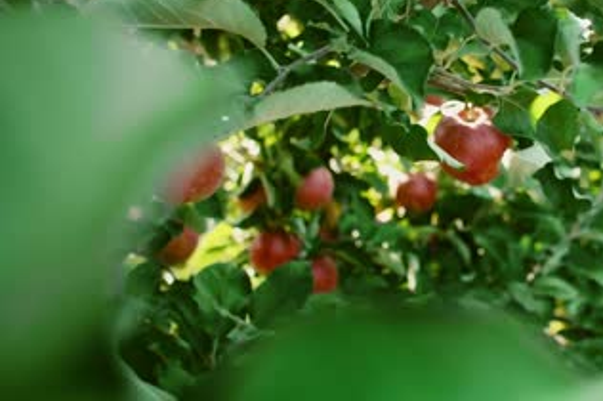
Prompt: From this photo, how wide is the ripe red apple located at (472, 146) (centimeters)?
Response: 6.0 centimeters

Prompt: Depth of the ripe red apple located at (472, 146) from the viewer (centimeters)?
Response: 130.3 centimeters

